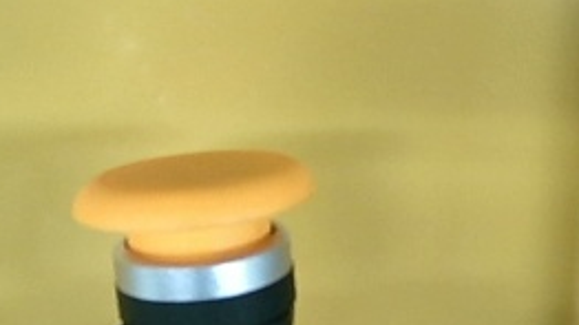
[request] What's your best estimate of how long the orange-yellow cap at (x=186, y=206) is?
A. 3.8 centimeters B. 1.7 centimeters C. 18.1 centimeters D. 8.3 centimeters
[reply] A. 3.8 centimeters
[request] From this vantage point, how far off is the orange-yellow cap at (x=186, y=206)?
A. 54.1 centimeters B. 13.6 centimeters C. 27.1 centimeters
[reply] B. 13.6 centimeters
